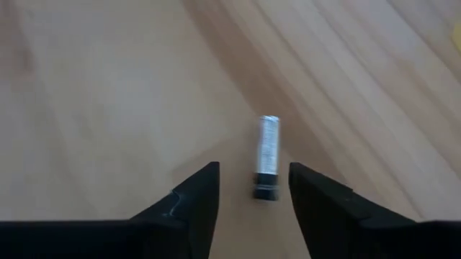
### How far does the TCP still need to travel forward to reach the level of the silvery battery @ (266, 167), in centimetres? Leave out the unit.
2.6

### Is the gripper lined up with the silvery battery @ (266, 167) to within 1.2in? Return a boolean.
true

